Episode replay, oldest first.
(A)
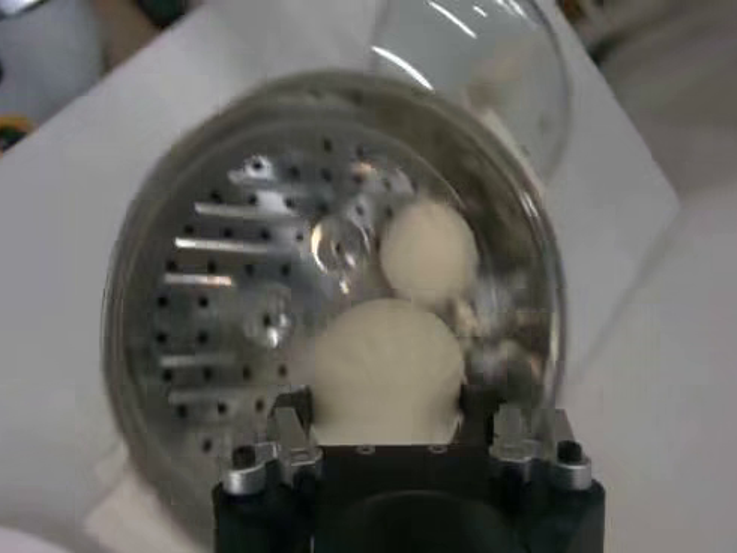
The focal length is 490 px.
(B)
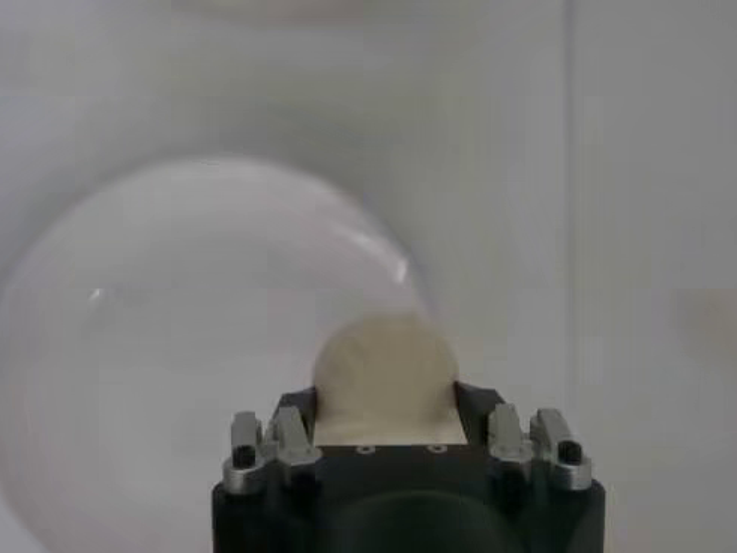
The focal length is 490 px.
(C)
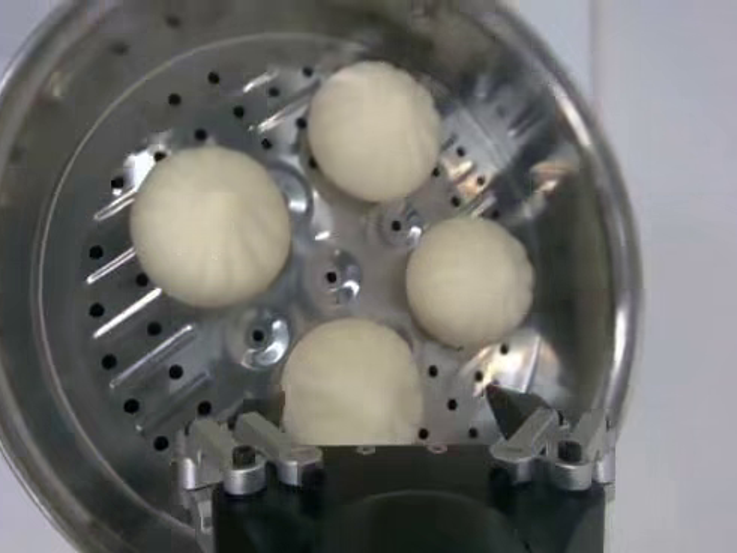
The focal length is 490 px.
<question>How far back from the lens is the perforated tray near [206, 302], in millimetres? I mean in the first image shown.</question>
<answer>around 318 millimeters</answer>
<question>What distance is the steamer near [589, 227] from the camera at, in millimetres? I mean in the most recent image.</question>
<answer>around 252 millimeters</answer>
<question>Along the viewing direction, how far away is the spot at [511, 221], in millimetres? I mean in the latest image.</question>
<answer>around 291 millimeters</answer>
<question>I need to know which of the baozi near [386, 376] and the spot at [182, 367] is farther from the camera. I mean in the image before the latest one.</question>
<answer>the spot at [182, 367]</answer>
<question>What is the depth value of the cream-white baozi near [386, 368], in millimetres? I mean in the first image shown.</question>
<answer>around 229 millimeters</answer>
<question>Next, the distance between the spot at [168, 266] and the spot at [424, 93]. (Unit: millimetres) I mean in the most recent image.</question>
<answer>around 140 millimeters</answer>
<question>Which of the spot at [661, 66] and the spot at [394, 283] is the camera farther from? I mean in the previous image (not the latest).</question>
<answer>the spot at [661, 66]</answer>
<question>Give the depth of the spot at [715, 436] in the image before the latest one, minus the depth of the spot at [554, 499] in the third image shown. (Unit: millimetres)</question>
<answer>321 millimeters</answer>
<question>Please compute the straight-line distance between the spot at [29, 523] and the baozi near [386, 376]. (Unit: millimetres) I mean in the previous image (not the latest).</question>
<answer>around 277 millimeters</answer>
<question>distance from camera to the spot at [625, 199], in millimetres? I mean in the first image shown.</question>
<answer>around 662 millimeters</answer>
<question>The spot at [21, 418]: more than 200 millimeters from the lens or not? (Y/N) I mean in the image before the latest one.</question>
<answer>Y</answer>
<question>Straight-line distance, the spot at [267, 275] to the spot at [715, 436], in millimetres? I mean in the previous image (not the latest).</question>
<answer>around 444 millimeters</answer>
